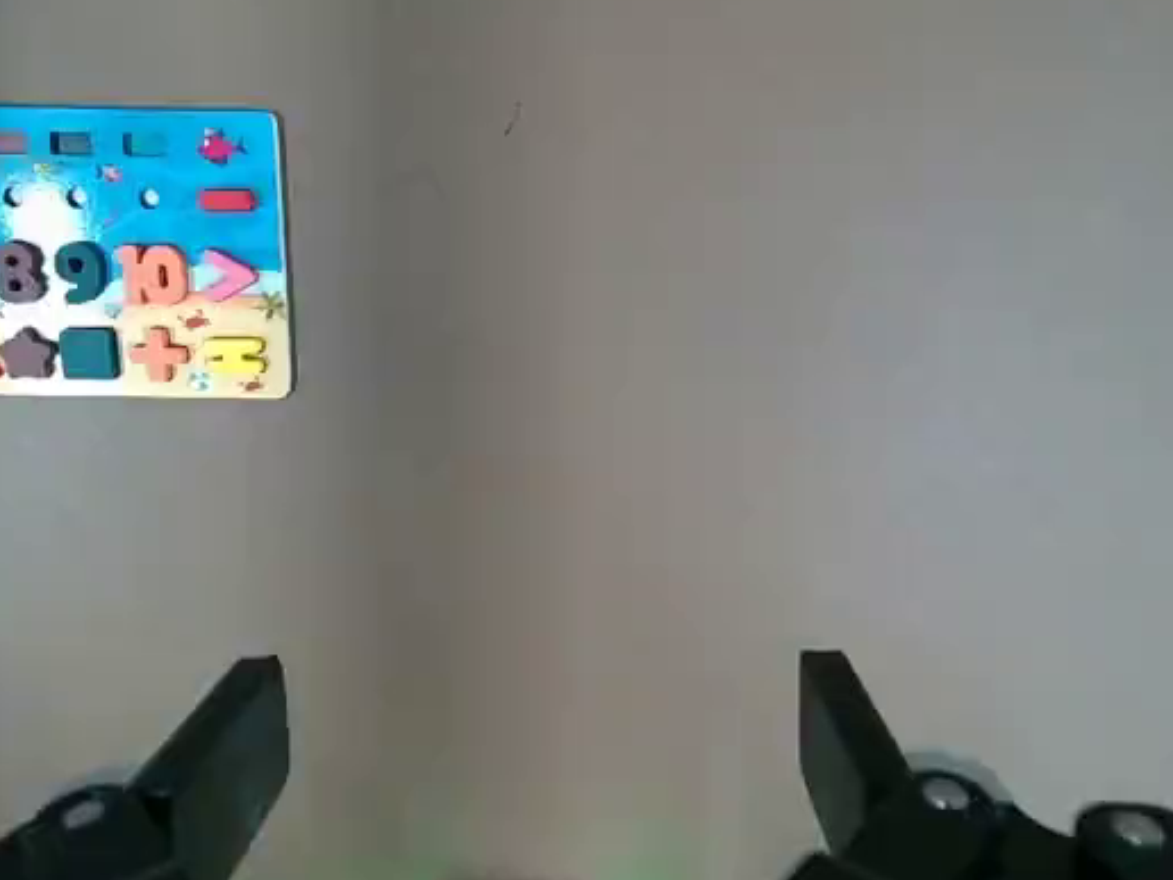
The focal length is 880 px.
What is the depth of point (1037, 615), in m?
0.59
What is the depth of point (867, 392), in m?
0.56
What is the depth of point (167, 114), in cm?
52.5
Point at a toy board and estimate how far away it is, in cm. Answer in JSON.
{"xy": [62, 248], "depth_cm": 53.9}
